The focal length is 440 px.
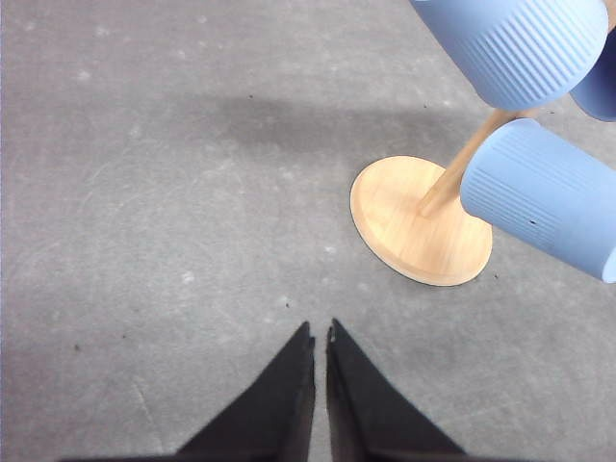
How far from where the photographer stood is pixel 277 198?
0.409 m

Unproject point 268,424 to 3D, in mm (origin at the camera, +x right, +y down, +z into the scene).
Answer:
(-9, 34, 77)

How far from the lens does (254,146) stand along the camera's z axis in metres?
0.438

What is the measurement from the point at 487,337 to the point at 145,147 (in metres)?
0.351

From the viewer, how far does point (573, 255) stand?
281 mm

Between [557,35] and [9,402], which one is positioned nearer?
[557,35]

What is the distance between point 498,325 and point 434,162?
0.200 metres

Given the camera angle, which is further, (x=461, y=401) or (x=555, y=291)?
(x=555, y=291)

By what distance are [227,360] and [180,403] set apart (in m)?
0.041

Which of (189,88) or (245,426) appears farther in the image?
(189,88)

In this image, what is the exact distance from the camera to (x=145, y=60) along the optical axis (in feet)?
1.509

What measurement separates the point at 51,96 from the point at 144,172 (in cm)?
11.6

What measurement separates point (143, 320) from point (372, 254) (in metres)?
0.203

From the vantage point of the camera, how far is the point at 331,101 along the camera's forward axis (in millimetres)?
515

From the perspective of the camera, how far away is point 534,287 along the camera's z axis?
1.465 feet

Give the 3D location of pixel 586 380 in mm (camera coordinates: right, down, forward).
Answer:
(242, 137, 399)

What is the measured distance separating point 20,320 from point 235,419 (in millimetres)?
278

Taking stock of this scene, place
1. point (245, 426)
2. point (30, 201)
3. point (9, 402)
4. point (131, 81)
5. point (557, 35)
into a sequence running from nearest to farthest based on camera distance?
point (245, 426) → point (557, 35) → point (9, 402) → point (30, 201) → point (131, 81)

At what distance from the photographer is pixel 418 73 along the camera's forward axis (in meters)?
0.608

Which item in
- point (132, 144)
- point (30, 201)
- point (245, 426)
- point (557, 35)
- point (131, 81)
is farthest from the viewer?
point (131, 81)

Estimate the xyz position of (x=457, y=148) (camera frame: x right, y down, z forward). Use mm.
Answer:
(168, -100, 538)

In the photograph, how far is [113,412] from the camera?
0.274 m

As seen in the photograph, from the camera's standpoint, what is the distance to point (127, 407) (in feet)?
0.911
